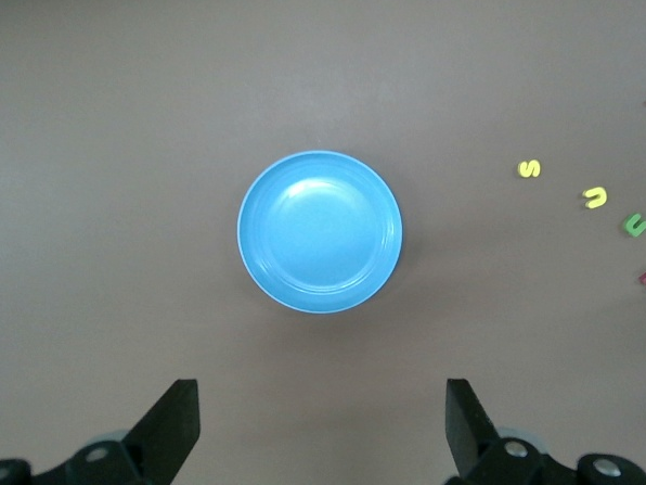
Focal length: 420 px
What move in the gripper's own frame would carry the fingertips to the blue plate located at (319,218)? Use cm. Positive means left and down and forward. Answer: +2.9, -4.4, +36.0
